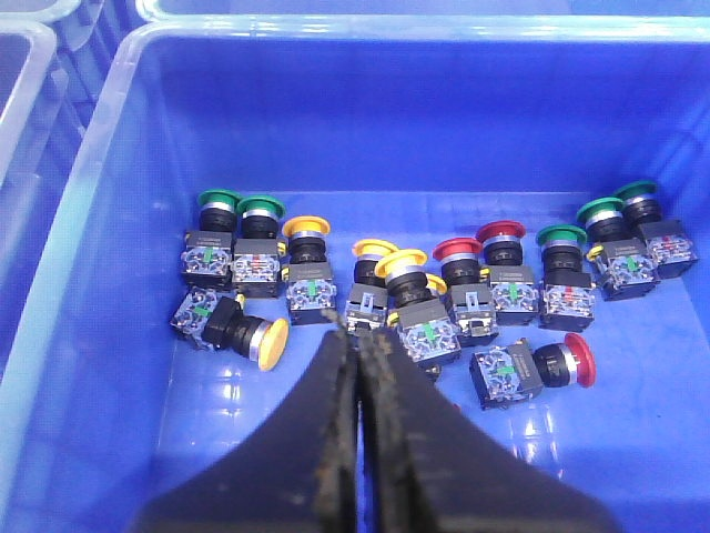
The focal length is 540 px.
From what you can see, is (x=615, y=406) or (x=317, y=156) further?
(x=317, y=156)

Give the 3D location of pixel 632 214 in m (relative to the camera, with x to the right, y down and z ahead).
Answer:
(0.224, -0.022, 0.444)

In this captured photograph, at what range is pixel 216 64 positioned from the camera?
14.31 inches

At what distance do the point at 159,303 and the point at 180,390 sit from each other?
65 millimetres

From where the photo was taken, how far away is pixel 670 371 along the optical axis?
0.398m

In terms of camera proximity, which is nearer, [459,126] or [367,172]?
[459,126]

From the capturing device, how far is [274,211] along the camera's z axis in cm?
43.4

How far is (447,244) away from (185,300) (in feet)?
0.646

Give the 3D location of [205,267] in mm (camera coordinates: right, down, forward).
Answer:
(-111, 19, 403)

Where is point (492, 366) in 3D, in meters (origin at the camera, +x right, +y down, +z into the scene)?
(0.092, 0.085, 0.370)

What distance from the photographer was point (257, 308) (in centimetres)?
41.4

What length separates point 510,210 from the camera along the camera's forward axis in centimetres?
47.5

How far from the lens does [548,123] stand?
0.416 metres

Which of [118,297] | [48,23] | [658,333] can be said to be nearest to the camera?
[118,297]

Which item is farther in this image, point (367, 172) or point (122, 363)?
point (367, 172)

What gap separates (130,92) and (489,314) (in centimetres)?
27.6

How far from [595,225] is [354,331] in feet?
0.702

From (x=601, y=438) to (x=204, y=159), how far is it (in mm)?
353

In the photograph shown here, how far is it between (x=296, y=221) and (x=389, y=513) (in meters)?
0.357

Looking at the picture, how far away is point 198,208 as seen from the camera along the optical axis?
1.432 feet

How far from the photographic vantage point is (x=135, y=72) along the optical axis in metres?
0.330

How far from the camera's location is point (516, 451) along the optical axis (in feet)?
1.197

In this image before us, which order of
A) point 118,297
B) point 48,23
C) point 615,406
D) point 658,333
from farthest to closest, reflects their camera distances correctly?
point 658,333 → point 615,406 → point 48,23 → point 118,297
